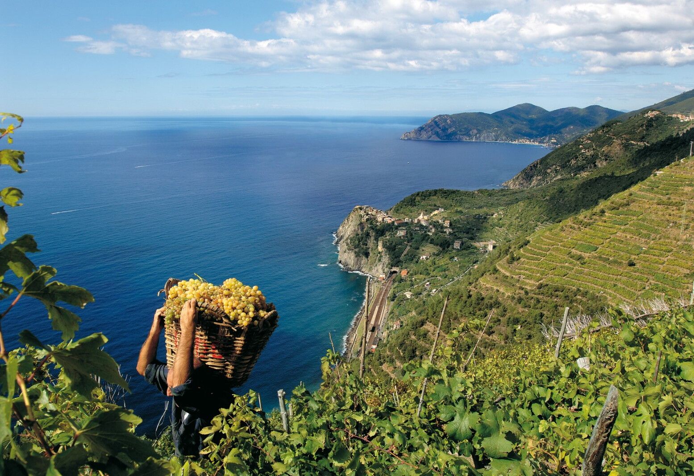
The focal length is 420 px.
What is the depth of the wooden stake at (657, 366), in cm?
284.3
